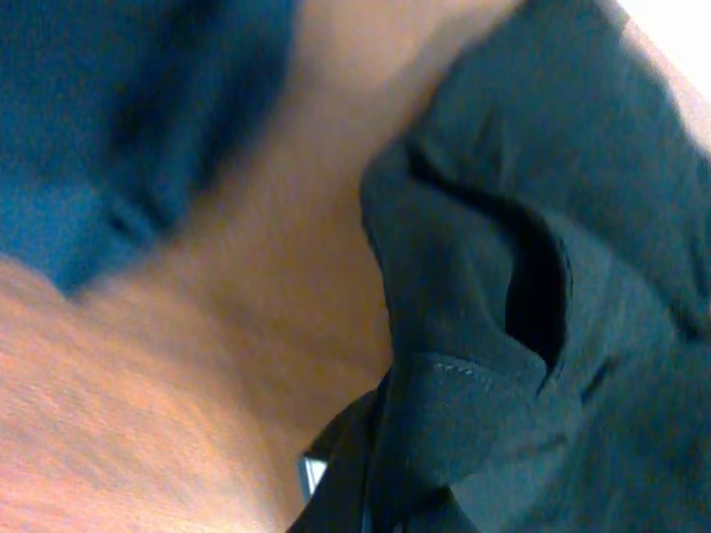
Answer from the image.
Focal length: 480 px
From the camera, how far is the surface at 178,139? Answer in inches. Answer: The camera is 7.2 inches from the surface at 178,139.
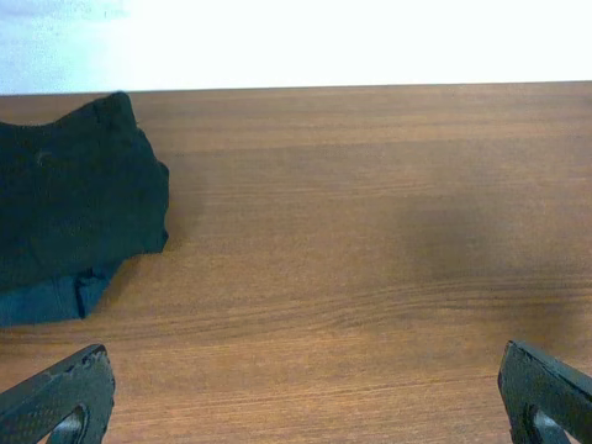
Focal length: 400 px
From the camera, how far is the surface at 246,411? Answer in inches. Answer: The camera is 13.8 inches from the surface at 246,411.
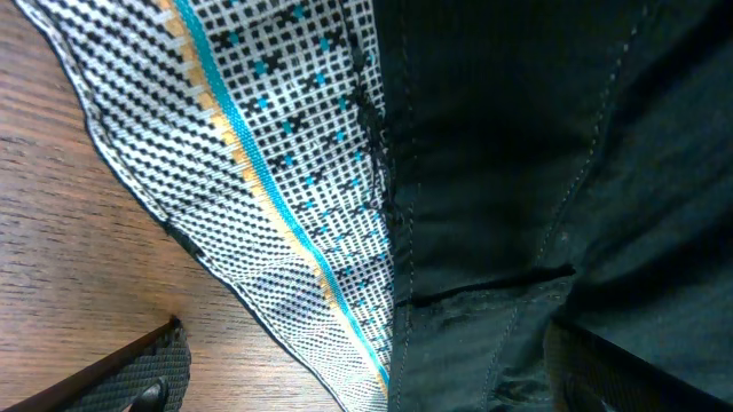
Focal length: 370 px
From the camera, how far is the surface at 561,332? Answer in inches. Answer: The camera is 3.4 inches from the surface at 561,332.
